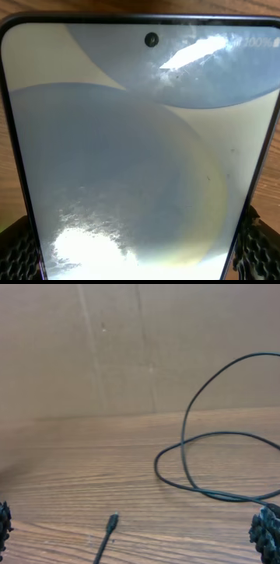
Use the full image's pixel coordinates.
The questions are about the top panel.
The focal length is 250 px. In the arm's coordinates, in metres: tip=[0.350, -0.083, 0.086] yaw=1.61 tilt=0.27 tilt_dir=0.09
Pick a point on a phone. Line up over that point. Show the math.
Phone: pixel (145, 140)
Where the gripper would land: (124, 229)
Offset right in the picture ≈ 0.006 m
Offset up in the picture ≈ 0.041 m
Picture right, in the arm's axes = (cos(yaw), sin(yaw)) = (cos(1.61), sin(1.61)) = (-0.039, 0.999)
Picture up, in the arm's axes = (-sin(yaw), cos(yaw)) = (-0.999, -0.039)
Move = offset right × picture right + offset up × picture up = 0.006 × (-0.039, 0.999) + 0.041 × (-0.999, -0.039) = (-0.041, 0.004) m
New position = tip + move = (0.350, -0.083) + (-0.041, 0.004) = (0.309, -0.079) m
Length of the move = √((-0.041)² + 0.004²) = 0.041 m
Lined up already (within 0.02 m)? 0.041 ≥ 0.02, so no
